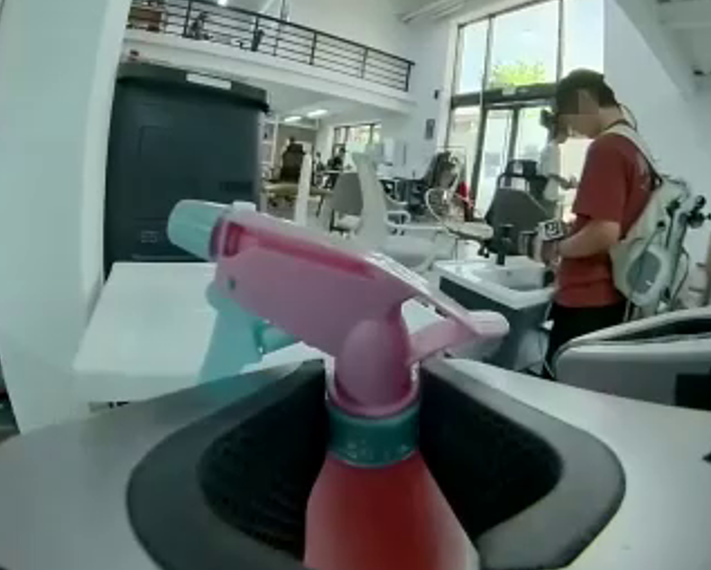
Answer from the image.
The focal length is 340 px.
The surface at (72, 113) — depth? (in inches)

18.6 inches

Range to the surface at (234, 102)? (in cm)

91.4 centimetres

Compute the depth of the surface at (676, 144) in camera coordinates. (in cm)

284.1 centimetres

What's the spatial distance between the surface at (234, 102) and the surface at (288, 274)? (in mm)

1055 millimetres

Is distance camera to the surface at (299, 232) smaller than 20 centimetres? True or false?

True

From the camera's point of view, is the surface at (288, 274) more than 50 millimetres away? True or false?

True

